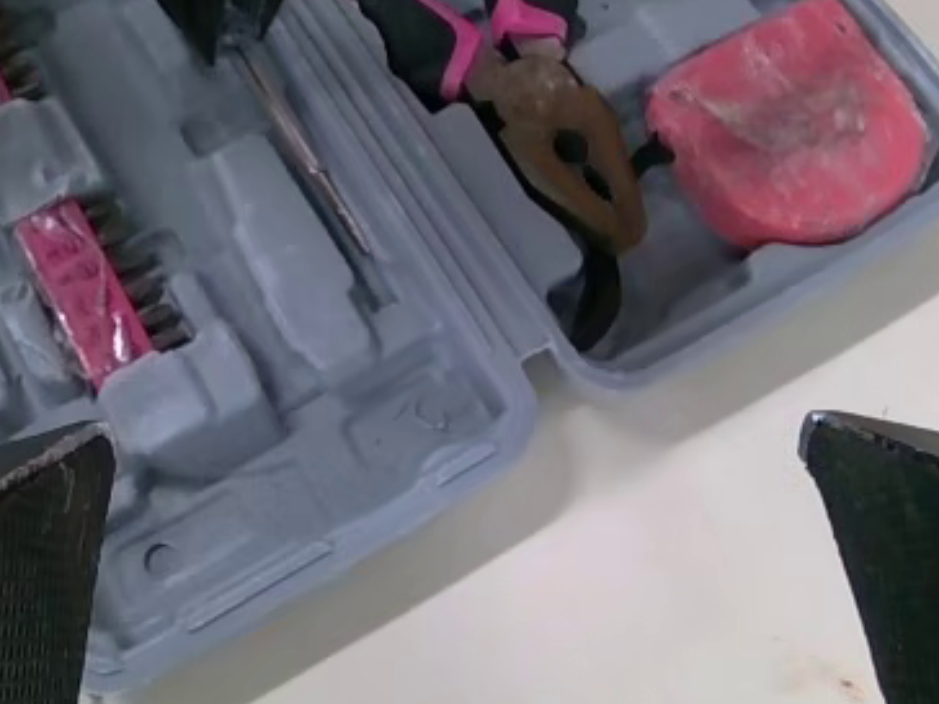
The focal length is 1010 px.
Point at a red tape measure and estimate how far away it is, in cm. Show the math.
Location: (788, 112)
Edge pixels: (688, 193), (896, 74)
Apparent size = sqrt((896 - 688)^2 + (193 - 74)^2) = 240 px
Physical size: about 5.9 cm
Distance = focal length * physical size / apparent size = 1010 * 5.9 / 240 = 24.8 cm
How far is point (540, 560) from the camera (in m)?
0.226
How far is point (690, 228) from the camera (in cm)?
23.9
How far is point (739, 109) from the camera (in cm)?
23.8
